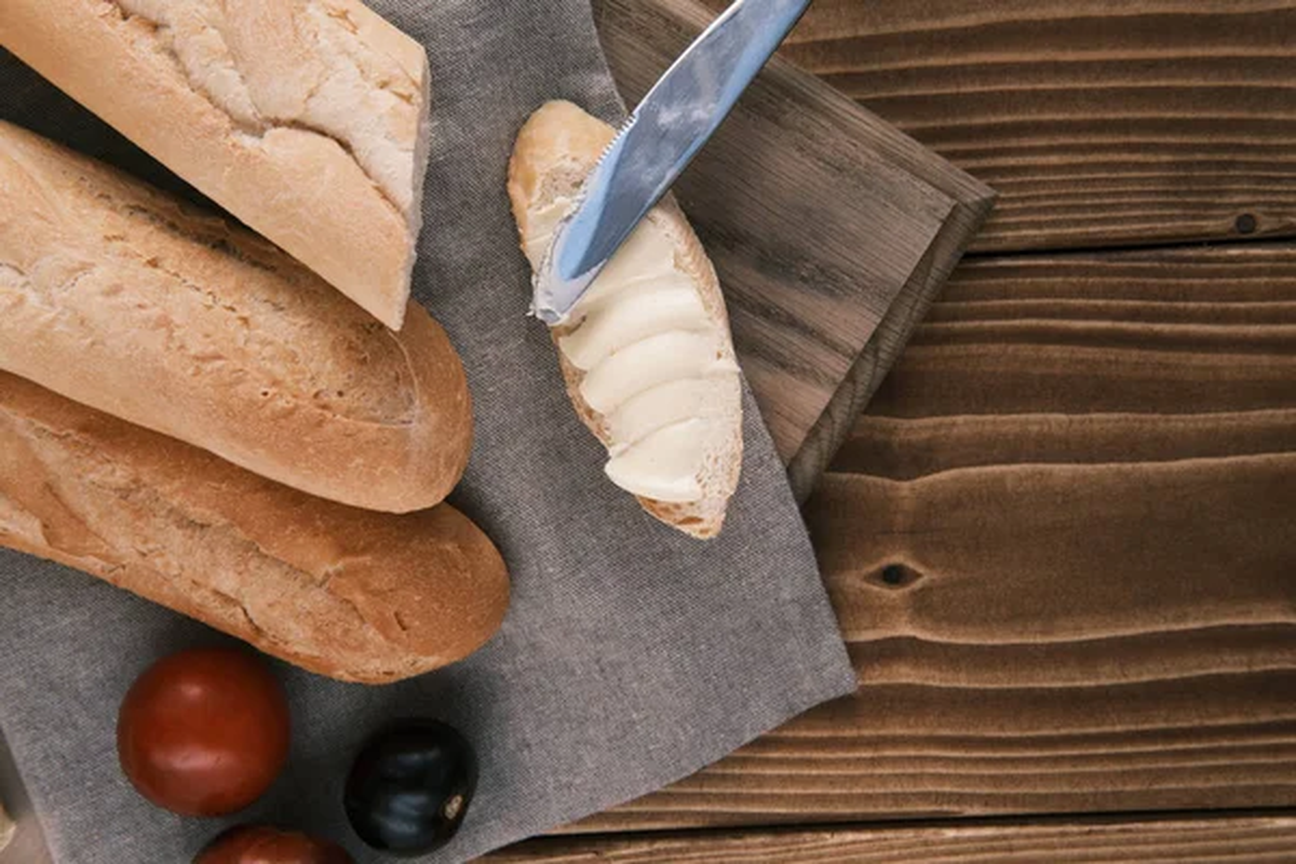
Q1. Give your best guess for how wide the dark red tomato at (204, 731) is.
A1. ~4.9cm.

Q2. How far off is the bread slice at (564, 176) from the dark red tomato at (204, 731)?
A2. ~18.1cm.

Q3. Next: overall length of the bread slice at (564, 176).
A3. ~12.3cm.

